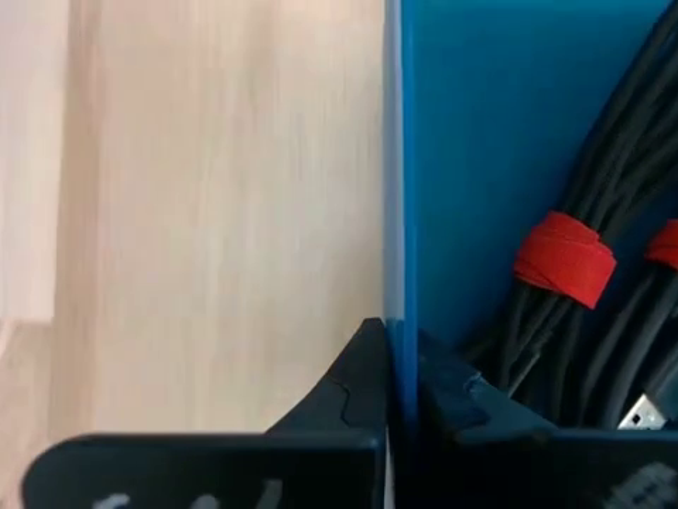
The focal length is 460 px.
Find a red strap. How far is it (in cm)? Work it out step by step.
Pixel: (565, 263)
Edge pixels: (528, 239), (607, 279)
Span in pixels = √((607 − 528)² + (279 − 239)²) = 89 px
Actual span ≈ 2.1 cm
Distance = focal length × actual span / span in pixels = 460 × 2.1 / 89 = 10.9 cm
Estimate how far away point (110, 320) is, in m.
0.15
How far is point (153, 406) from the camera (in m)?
0.15
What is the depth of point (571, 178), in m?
0.13
